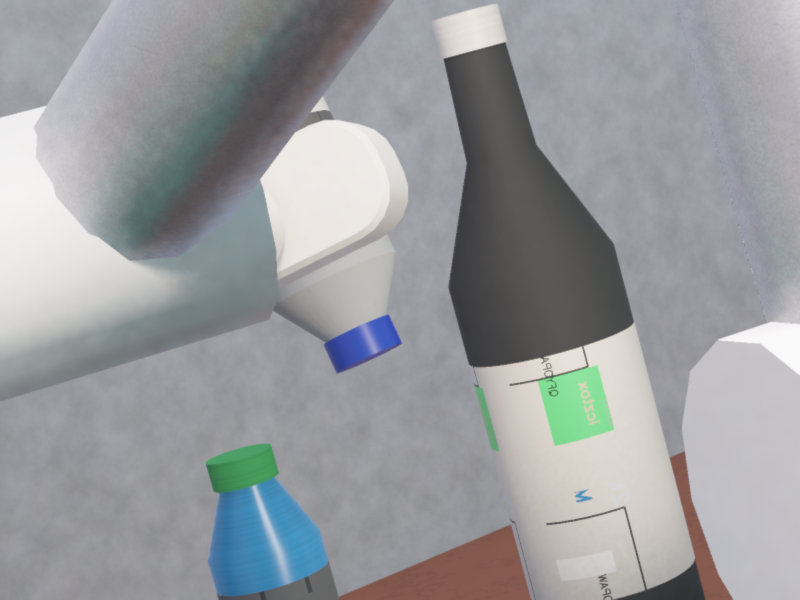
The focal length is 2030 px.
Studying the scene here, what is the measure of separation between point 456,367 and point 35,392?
0.863m

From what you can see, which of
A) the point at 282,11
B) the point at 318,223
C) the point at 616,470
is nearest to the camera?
the point at 282,11

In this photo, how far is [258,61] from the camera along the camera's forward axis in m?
0.530

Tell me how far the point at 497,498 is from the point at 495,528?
0.058 metres

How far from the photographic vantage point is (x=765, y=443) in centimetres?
43.4

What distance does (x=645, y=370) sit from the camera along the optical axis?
0.898m

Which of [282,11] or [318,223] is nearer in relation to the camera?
[282,11]

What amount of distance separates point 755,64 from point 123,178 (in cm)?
20.4

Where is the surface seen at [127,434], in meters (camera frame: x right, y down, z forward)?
(-0.479, 0.237, 3.574)

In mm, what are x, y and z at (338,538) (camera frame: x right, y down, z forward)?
(-115, 444, 3785)

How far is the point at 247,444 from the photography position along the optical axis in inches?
145.50

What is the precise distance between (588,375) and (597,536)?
7.0cm

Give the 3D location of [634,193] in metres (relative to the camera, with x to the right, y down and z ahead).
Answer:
(0.484, -0.220, 4.189)

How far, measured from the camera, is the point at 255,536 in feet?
2.879

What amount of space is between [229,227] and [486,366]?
1.016 feet

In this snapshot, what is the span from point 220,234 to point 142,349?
0.148 feet

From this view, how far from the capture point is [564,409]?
2.857 feet

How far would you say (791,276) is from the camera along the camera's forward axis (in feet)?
1.417

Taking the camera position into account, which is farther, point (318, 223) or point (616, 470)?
point (616, 470)

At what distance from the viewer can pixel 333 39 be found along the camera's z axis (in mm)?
530

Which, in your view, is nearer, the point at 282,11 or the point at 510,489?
the point at 282,11

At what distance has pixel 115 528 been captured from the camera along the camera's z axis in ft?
11.658

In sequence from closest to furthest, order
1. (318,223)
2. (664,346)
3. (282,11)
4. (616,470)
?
(282,11), (318,223), (616,470), (664,346)
